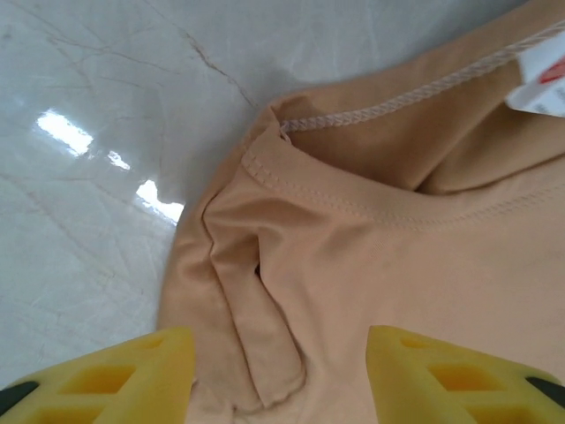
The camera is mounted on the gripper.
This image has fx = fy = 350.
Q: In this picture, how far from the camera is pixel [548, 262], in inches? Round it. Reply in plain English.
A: Roughly 6 in from the viewpoint.
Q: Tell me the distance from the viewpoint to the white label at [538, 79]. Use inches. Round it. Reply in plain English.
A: The camera is 4 in from the white label at [538, 79].
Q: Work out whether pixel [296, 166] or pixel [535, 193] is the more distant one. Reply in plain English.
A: The more distant is pixel [535, 193].
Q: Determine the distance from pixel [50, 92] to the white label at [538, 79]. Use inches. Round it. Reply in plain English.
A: 5 in
